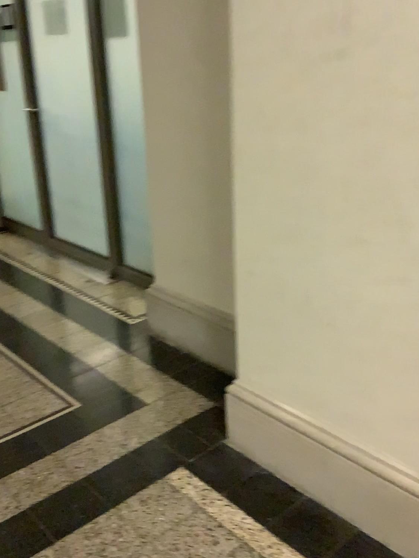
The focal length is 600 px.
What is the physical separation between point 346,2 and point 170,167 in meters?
1.41

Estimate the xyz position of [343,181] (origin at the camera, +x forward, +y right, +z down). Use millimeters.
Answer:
(1579, 360, -262)

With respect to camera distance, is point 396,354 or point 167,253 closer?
point 396,354

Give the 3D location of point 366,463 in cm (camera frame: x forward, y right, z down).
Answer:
(176, 46, 54)

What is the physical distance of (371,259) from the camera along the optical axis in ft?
5.19

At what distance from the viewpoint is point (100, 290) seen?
371 centimetres

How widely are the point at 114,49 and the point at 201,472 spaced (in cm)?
248

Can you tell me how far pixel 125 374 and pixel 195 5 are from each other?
1633 mm

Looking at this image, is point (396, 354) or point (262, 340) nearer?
point (396, 354)

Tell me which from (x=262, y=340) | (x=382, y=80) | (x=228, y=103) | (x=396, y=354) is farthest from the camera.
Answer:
(x=262, y=340)

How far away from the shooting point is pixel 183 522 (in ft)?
6.16

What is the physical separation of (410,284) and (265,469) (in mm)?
917

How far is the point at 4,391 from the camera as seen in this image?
265 cm

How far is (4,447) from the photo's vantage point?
89.2 inches

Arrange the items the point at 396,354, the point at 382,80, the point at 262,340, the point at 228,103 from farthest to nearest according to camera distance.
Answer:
1. the point at 262,340
2. the point at 228,103
3. the point at 396,354
4. the point at 382,80

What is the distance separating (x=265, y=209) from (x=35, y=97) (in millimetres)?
2916

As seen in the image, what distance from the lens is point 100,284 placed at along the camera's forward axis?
12.4 ft

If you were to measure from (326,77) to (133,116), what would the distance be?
85.4 inches

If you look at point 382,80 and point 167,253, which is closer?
point 382,80

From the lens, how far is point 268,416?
2.03 metres

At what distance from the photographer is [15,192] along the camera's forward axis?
4657 mm

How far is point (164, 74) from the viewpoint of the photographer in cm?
257

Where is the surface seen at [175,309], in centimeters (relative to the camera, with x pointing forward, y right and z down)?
(294, -17, 15)
